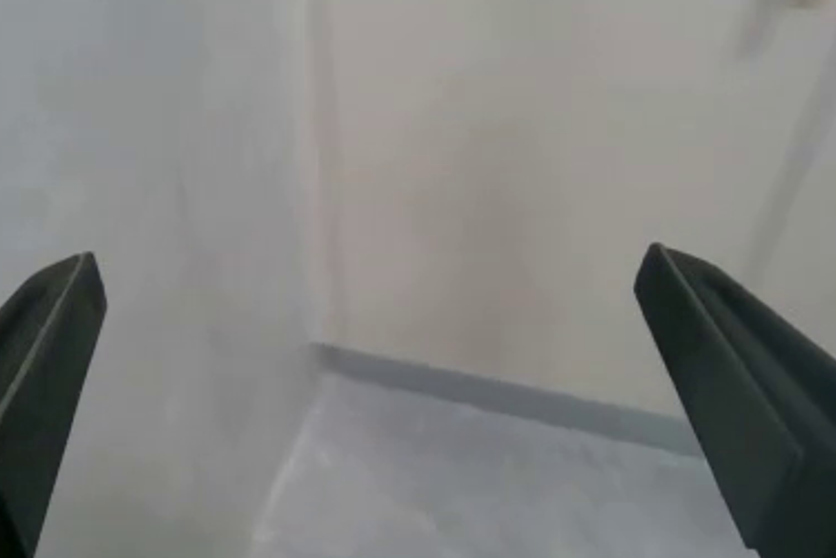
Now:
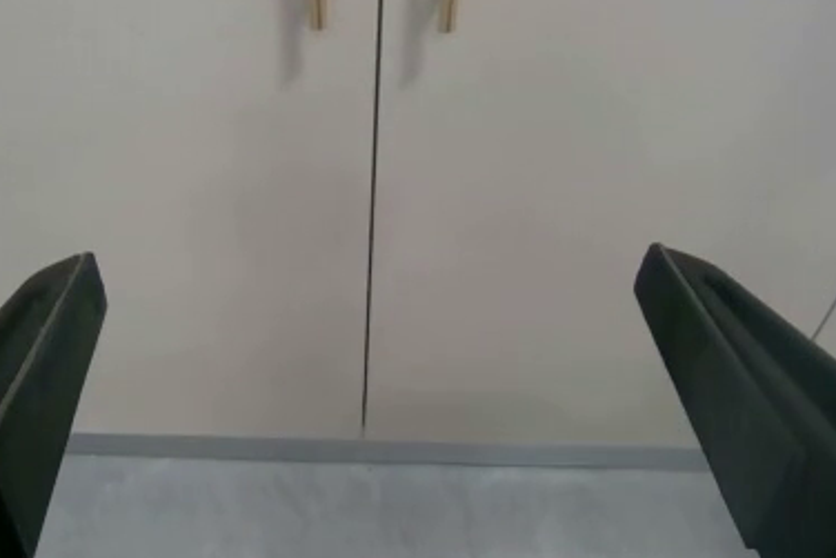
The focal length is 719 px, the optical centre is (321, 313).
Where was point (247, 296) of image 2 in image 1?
[633, 253]
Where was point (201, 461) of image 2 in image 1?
[514, 408]
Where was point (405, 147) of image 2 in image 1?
out of view
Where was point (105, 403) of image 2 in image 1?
[459, 334]
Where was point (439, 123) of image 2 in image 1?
out of view
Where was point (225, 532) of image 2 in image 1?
[537, 474]
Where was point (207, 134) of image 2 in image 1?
[651, 97]
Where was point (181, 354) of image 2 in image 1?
[547, 299]
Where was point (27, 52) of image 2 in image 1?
[511, 10]
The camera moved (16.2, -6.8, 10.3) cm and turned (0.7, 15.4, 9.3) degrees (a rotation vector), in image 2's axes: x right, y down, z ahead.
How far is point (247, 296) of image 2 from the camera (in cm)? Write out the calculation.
Match in image 1: (633, 253)
Lens distortion: small
With the camera's turn undone = (633, 253) rotated by (-0.7, -15.4, -9.3) degrees = (412, 235)
Parallax in x = 412 - 247 = 165 px
Pixels from centre = 412 - 321 = 91 px
Depth = (focal length * move right - pixels from centre * move ahead) / parallax = (719 * 16.2 - 91 * 10.3) / 165 = (11647.8 - 937.3) / 165 = 10710.5 / 165 = 64.9 cm
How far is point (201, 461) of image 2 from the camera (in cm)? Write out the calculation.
Match in image 1: (514, 408)
Lens distortion: small
With the camera's turn undone = (514, 408) rotated by (-0.7, -15.4, -9.3) degrees = (330, 397)
Parallax in x = 330 - 201 = 129 px
Pixels from centre = 330 - 321 = 9 px
Depth = (focal length * move right - pixels from centre * move ahead) / parallax = (719 * 16.2 - 9 * 10.3) / 129 = (11647.8 - 92.7) / 129 = 11555.1 / 129 = 89.6 cm
